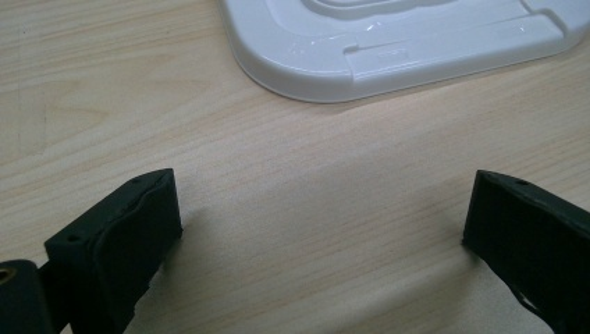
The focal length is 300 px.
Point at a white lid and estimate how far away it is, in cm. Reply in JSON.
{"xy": [324, 50], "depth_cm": 11.7}
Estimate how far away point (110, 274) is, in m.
0.062
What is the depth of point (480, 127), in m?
0.116
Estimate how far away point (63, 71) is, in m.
0.130
